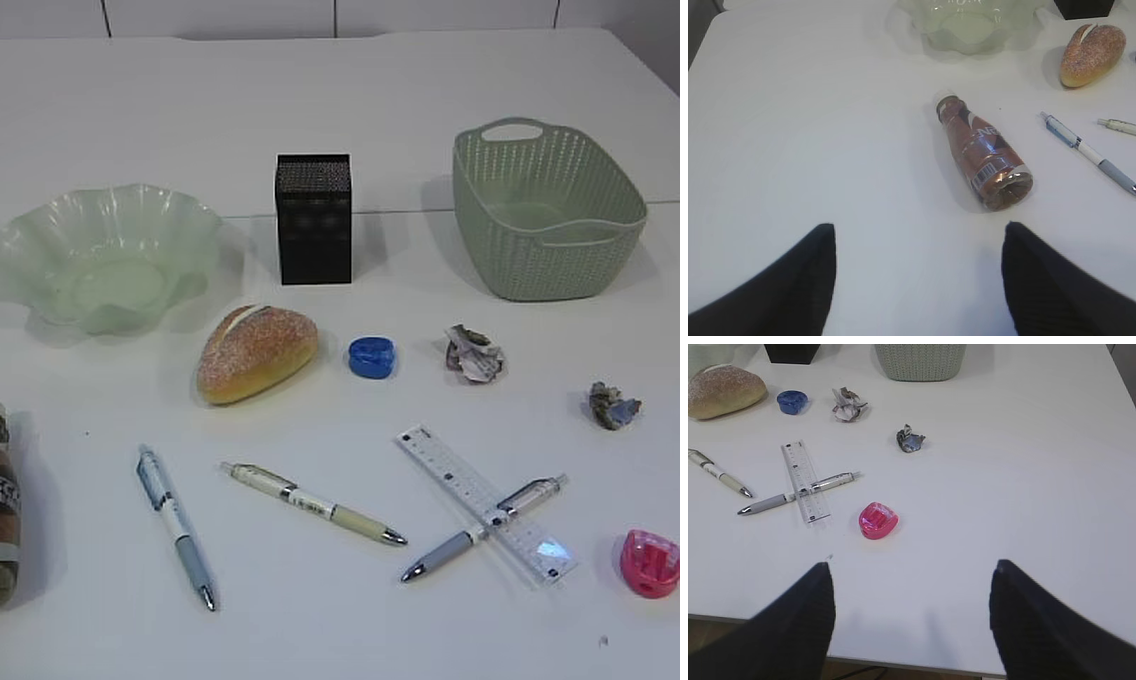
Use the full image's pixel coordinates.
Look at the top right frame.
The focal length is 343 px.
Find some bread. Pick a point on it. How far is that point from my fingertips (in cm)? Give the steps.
Where the fingertips would meet: at (918, 246), depth ≈ 12.0 cm
Bread: at (1092, 55), depth ≈ 42.9 cm
Ahead = object depth - fingertip depth = 42.9 - 12.0 = 30.9 cm
Right of the fingertips ≈ 22.0 cm
Down from the fingertips ≈ -15.6 cm
Total distance = √(ahead² + right² + down²) = √(30.9² + 22.0² + (-15.6)²) = 41.0 cm
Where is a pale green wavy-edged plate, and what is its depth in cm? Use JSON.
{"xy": [968, 29], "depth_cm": 55.4}
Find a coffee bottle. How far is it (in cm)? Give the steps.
Pixel: (981, 155)
Edges: (956, 166), (999, 131)
Apparent span = √((999 - 956)² + (166 - 131)²) = 55 px
True span ≈ 5.7 cm
Depth = focal length · true span / apparent span = 343 · 5.7 / 55 = 35.5 cm
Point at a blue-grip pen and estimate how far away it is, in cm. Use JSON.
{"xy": [1087, 150], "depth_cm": 39.5}
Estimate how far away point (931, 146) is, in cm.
42.1
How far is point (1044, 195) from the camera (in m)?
0.371
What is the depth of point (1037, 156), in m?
0.404
